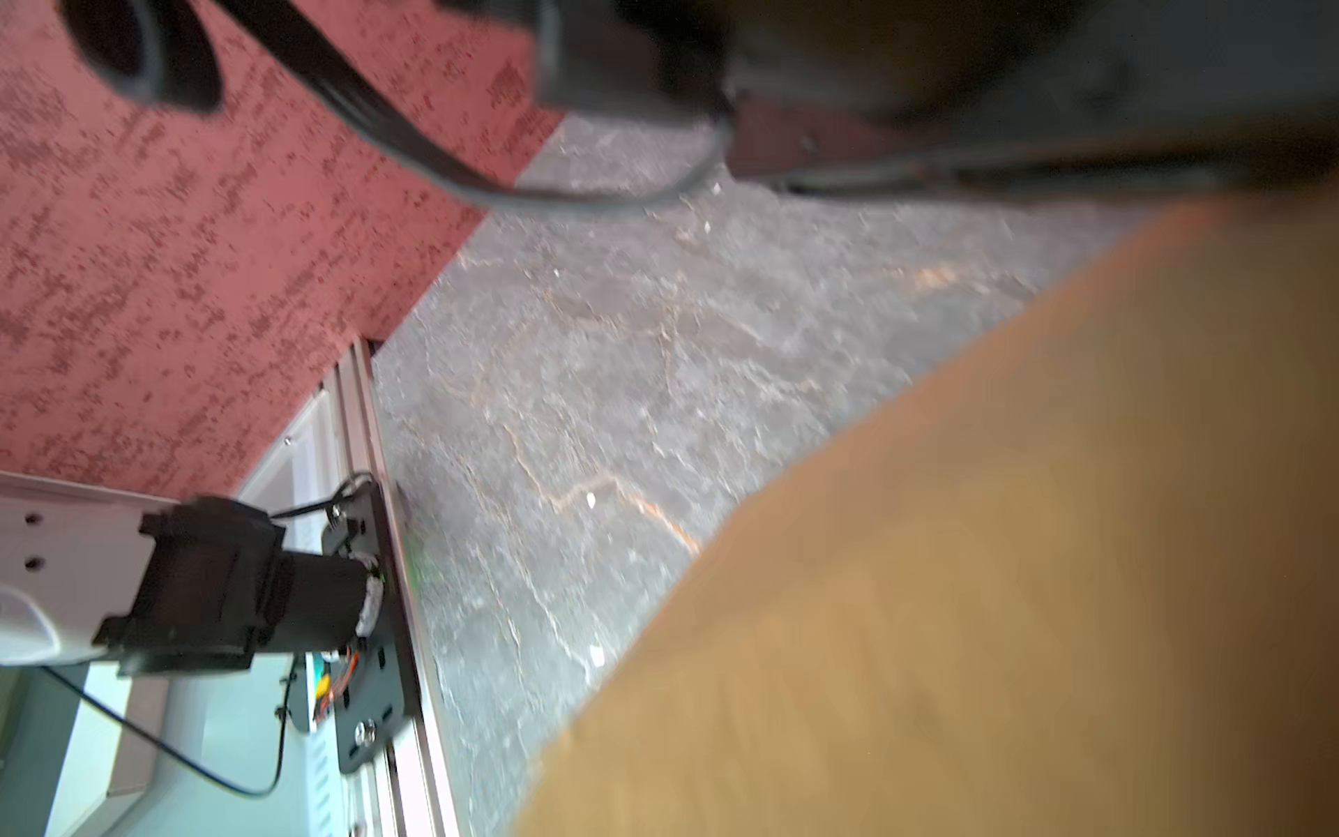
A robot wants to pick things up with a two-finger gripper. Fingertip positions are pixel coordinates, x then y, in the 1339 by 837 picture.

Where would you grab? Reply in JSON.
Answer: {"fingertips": [[613, 227], [718, 188]]}

